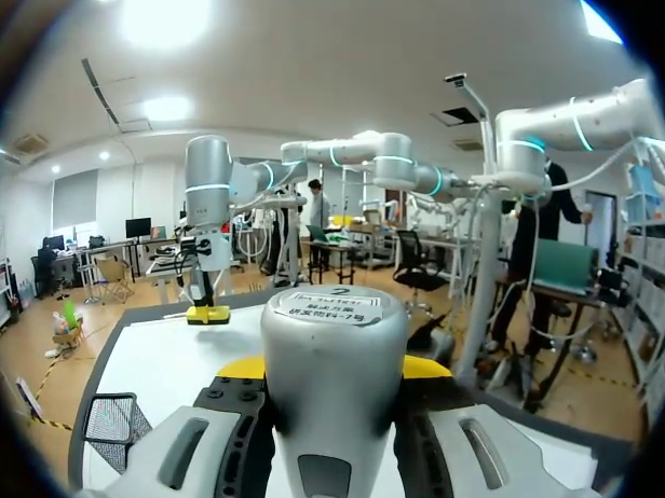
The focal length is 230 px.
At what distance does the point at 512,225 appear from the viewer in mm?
733

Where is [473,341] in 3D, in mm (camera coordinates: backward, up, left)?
(-879, -436, -674)

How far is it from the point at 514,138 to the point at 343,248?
6.580 feet

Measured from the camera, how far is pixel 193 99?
6.930ft

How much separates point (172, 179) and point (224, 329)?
4905 mm

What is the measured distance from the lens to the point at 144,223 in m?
3.454

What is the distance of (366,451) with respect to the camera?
2.44 inches

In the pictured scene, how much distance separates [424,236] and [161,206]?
5131 mm

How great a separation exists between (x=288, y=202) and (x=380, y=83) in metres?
1.787

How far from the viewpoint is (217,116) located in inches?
109.83

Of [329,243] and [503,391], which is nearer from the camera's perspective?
[503,391]

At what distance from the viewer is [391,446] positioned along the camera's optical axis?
20.2 cm

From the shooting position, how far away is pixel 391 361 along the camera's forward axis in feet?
0.214

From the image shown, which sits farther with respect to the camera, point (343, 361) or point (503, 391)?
point (503, 391)

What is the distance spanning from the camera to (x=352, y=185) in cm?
527.3

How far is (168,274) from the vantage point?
1.194 metres

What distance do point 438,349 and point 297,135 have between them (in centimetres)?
414.0

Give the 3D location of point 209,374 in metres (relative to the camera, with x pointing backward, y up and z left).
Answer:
(-0.333, -0.230, 0.230)

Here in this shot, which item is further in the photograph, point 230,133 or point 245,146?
point 245,146

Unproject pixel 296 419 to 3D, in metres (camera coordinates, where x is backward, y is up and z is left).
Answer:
(-0.063, -0.059, 0.013)

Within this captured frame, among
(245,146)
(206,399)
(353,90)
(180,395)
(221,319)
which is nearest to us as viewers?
(206,399)

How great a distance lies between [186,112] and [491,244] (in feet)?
12.466

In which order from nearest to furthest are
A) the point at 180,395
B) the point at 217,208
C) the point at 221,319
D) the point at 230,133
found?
the point at 180,395
the point at 217,208
the point at 221,319
the point at 230,133
